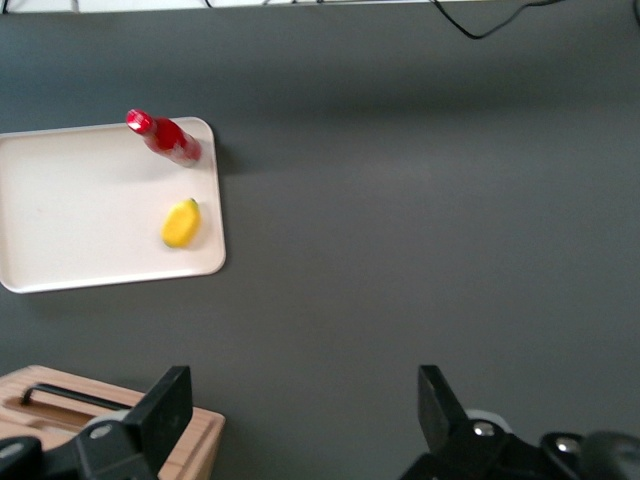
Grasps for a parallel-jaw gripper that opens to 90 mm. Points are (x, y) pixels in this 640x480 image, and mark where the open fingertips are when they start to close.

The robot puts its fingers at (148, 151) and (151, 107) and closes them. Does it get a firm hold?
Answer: Yes

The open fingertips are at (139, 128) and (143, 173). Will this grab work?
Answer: No

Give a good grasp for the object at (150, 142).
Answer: [[152, 154], [153, 106]]

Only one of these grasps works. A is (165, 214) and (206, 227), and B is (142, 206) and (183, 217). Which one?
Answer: A

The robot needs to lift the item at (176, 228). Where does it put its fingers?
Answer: [[165, 214], [204, 231]]

